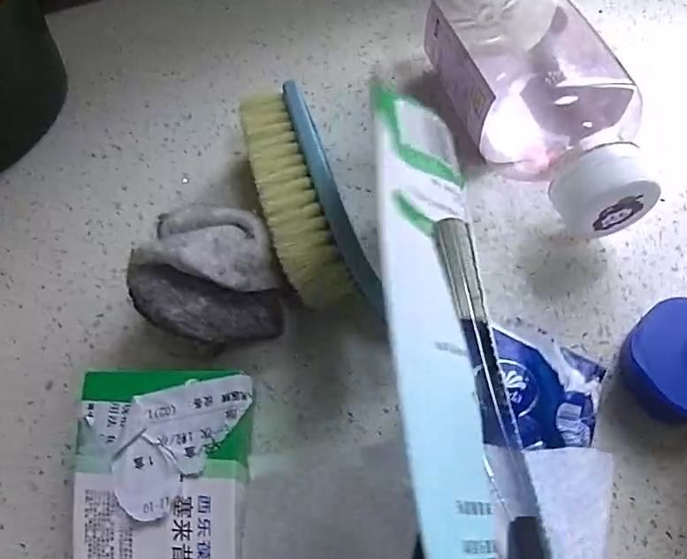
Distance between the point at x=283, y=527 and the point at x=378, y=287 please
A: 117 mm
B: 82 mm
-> B
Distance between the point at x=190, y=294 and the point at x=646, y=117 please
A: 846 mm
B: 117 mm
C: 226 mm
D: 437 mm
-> C
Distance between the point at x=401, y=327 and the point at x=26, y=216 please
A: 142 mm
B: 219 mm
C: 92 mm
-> B
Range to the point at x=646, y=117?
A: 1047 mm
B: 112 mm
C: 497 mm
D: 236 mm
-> D
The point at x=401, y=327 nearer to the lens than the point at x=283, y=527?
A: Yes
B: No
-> A
